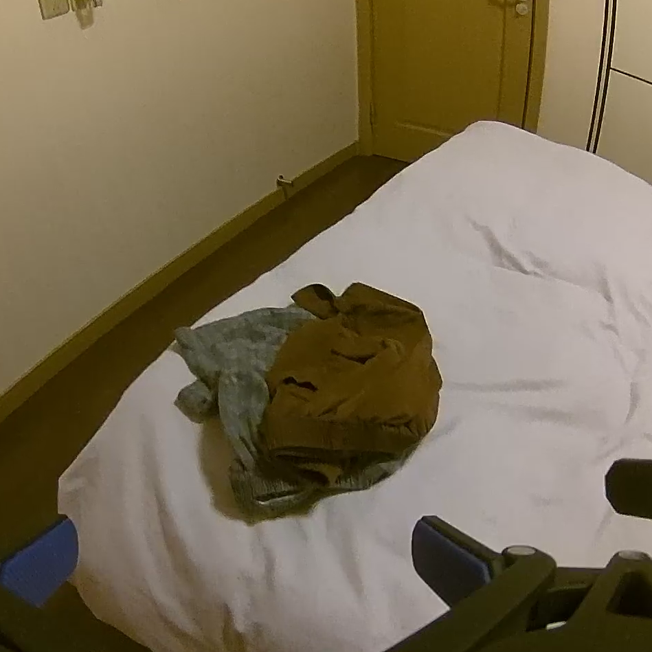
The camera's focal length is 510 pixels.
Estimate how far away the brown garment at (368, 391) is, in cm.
55.5
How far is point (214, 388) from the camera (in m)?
0.57
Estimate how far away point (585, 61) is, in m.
1.46
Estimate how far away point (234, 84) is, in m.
1.61
